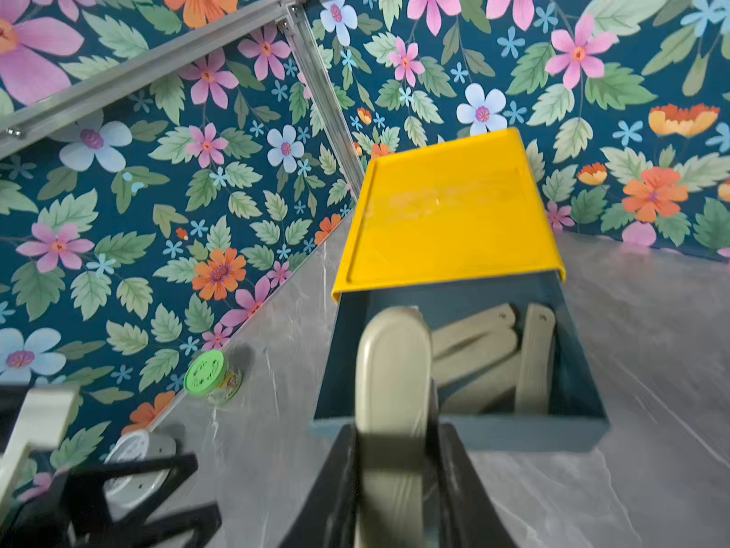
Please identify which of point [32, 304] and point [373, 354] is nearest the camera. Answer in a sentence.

Of point [32, 304] and point [373, 354], the shallower in depth is point [373, 354].

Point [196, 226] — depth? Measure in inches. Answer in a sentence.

The depth of point [196, 226] is 23.1 inches.

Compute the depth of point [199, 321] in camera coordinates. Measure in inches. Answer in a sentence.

From the lens, point [199, 321] is about 24.9 inches away.

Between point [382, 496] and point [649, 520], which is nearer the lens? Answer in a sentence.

Between point [649, 520] and point [382, 496], the one more in the foreground is point [382, 496].

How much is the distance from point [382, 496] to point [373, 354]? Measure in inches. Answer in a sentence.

As the crow flies, point [382, 496] to point [373, 354] is 1.4 inches.

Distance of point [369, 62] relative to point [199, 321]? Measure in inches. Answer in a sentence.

The Euclidean distance from point [199, 321] to point [369, 62] measures 21.9 inches.

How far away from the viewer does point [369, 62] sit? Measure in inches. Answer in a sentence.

The z-distance from the camera to point [369, 62] is 21.1 inches.

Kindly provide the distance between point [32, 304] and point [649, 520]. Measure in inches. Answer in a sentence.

The distance of point [32, 304] from point [649, 520] is about 30.6 inches.

